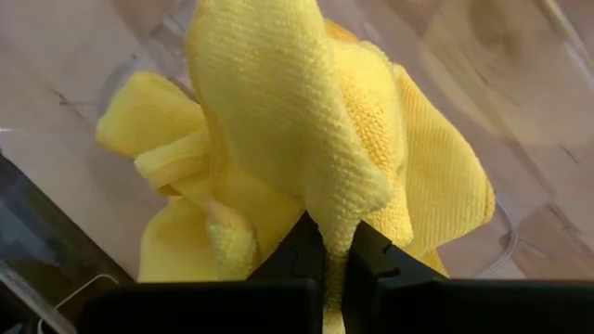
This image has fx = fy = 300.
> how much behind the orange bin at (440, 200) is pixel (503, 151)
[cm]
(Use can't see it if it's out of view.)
can't see it
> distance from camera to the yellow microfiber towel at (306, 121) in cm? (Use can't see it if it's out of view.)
about 8 centimetres
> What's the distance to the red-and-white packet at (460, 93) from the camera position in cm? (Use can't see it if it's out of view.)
can't see it
